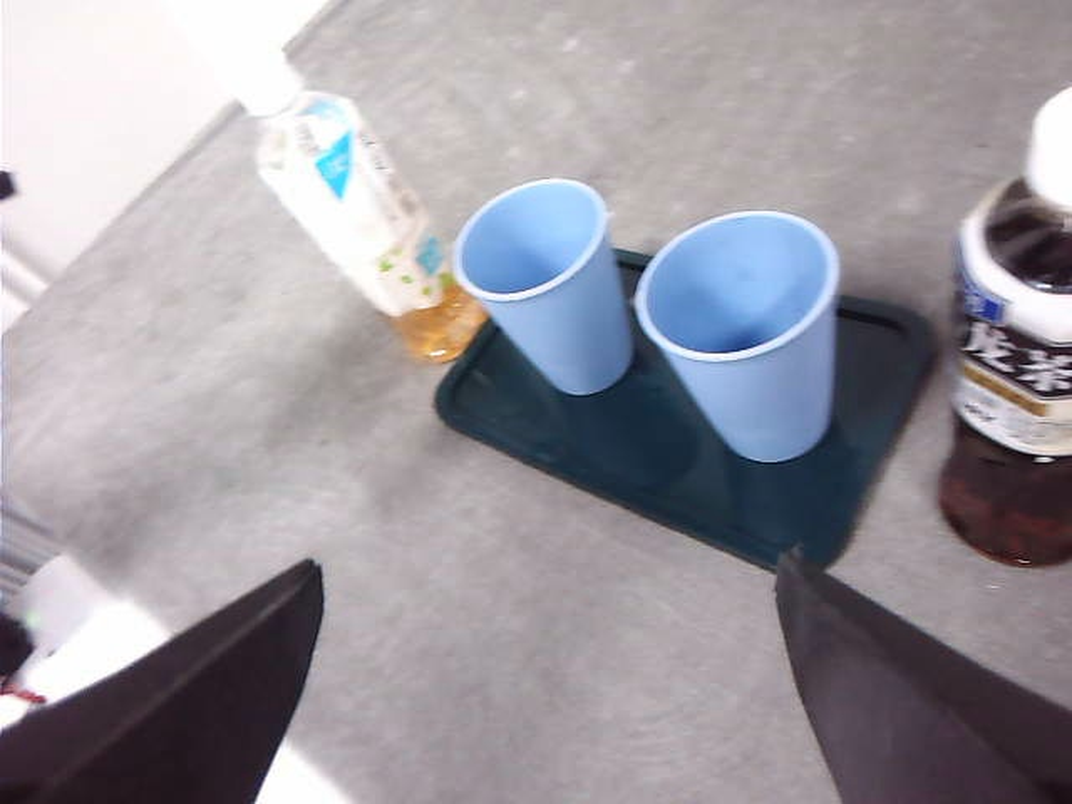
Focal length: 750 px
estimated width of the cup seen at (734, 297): 3.1 in
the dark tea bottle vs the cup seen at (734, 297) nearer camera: the dark tea bottle
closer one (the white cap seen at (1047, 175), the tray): the white cap
